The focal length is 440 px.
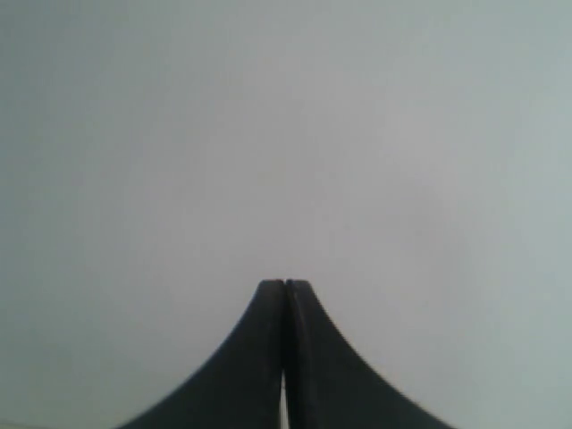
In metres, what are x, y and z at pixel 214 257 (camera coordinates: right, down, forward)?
(-0.106, 0.095, 0.665)

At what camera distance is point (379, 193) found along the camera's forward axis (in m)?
0.662

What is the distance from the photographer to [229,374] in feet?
0.239

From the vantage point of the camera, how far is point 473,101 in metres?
0.640

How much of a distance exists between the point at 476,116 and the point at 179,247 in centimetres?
47.8

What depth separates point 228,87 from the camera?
0.598 meters

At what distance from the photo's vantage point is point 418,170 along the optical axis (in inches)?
25.96

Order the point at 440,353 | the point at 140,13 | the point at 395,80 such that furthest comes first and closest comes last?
the point at 440,353 → the point at 395,80 → the point at 140,13

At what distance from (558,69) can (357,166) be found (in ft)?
1.039

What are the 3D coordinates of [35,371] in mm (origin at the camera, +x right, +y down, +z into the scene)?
(-384, 272, 685)

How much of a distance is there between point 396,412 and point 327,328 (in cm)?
2.7

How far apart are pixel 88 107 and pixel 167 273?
26.0 centimetres

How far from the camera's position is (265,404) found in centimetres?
6.4

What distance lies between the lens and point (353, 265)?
0.686m

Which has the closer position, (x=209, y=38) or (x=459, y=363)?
(x=209, y=38)

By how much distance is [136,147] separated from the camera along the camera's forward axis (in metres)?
0.606

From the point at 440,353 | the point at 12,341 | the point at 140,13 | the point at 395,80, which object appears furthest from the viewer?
the point at 440,353

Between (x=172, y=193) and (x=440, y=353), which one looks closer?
(x=172, y=193)

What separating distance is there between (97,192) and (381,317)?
0.471 metres

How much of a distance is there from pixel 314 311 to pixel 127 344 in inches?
26.66

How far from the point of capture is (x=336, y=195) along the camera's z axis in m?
0.656

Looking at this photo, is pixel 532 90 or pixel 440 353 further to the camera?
pixel 440 353

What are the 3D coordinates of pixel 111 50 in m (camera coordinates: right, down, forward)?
(-0.223, -0.186, 0.572)
